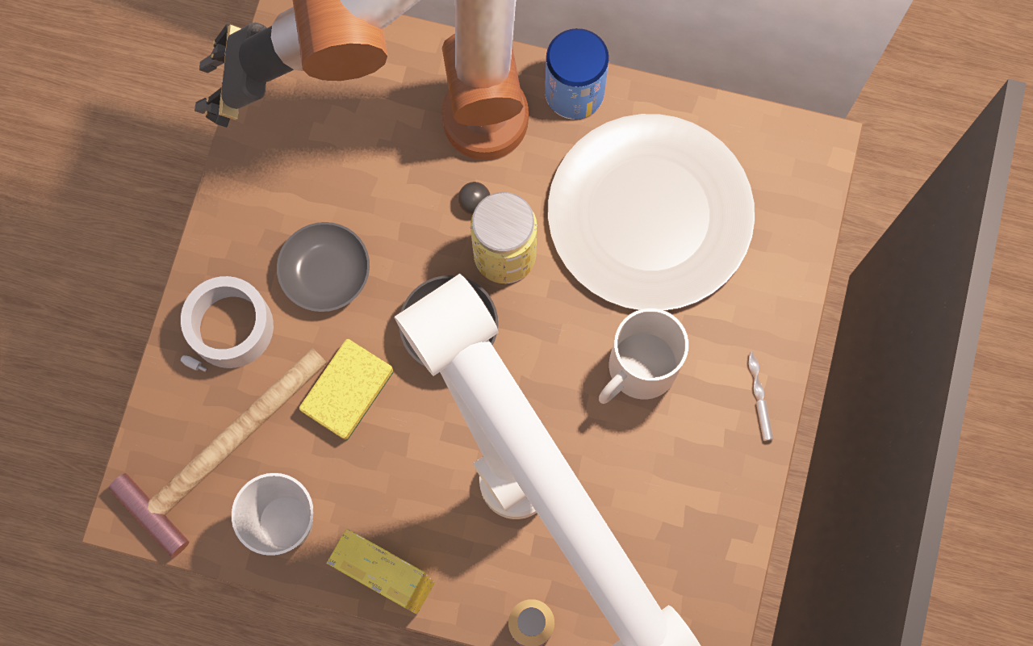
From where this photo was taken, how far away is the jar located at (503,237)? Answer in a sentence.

The camera sees the jar located at (503,237) at a depth of 1.60m.

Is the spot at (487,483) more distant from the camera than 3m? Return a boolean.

false

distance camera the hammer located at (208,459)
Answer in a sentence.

The camera sees the hammer located at (208,459) at a depth of 1.66m.

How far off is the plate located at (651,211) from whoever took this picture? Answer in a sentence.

The picture puts the plate located at (651,211) at a depth of 1.75m.

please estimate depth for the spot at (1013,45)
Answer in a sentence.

The camera sees the spot at (1013,45) at a depth of 2.48m.

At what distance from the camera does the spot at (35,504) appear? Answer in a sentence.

Measured from the camera, the spot at (35,504) is 2.30m away.

